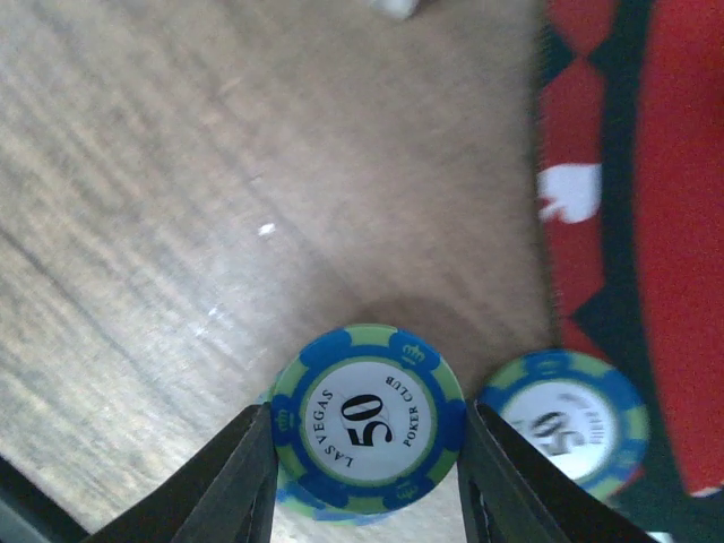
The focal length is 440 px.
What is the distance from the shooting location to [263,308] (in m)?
0.108

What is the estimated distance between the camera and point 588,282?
0.339 feet

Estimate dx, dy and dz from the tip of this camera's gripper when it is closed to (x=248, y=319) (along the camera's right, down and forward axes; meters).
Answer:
(-0.029, -0.023, 0.013)

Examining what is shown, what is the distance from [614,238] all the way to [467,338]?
41 millimetres

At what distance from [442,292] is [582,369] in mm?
37

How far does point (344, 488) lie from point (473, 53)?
0.100 m

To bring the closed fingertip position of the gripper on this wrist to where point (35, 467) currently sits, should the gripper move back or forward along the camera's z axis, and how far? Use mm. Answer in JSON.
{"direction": "forward", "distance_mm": 18}

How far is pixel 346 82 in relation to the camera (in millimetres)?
102

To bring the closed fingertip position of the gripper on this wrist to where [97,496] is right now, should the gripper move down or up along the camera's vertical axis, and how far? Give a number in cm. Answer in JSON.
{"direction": "down", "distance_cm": 2.4}

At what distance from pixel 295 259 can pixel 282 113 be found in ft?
0.113

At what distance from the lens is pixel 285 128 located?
10.3 centimetres

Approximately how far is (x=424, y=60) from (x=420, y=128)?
15mm

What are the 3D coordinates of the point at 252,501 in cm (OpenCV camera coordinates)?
(-2.0, 4.3, 8.1)

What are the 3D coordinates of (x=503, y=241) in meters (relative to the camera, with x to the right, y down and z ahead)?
(0.034, -0.007, 0.105)

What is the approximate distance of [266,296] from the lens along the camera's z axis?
0.108 meters

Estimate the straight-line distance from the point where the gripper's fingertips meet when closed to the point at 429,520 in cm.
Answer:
3.9

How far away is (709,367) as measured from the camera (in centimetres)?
10.5

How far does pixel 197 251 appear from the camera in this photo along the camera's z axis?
10.7cm

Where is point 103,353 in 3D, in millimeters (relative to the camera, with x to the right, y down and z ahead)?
(-64, 21, 110)

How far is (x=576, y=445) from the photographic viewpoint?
105 mm

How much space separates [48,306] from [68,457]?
0.040m

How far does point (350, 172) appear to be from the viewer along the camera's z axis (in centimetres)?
10.4
